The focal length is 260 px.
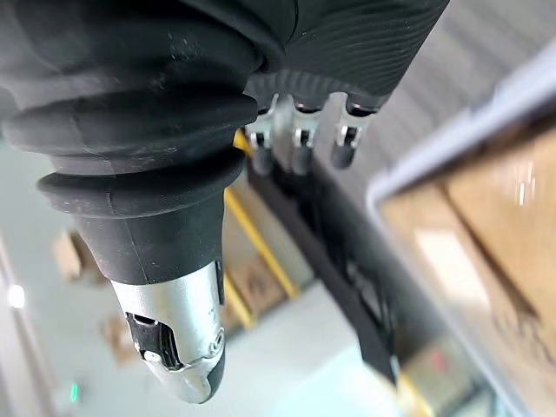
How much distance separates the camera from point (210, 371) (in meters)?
0.09

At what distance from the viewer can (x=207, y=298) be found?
8.0 cm

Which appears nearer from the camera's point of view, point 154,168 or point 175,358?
point 154,168

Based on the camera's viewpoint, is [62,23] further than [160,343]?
No

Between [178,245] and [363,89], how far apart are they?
8.3cm

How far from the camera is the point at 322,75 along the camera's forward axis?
0.09m

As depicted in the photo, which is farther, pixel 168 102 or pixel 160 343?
pixel 160 343

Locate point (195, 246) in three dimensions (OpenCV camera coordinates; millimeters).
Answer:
(-20, 7, 70)

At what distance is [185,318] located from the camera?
3.06 inches

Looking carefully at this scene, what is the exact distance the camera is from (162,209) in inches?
2.27

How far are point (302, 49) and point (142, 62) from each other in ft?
0.15

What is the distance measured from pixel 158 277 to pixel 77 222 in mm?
23

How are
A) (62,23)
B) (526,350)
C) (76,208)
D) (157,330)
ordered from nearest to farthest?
(62,23)
(76,208)
(157,330)
(526,350)

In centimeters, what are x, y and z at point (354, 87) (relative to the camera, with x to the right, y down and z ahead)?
(3.0, -4.7, 9.3)

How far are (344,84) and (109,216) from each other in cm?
8.3

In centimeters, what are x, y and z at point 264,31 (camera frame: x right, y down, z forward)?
(-0.1, -3.9, 5.4)

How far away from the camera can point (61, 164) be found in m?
0.05

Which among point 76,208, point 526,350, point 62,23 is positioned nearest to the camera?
point 62,23

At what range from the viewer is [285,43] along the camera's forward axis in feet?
0.21

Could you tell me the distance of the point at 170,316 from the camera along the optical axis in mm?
76

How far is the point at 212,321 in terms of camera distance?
0.09 metres

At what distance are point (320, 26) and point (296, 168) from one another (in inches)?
5.21
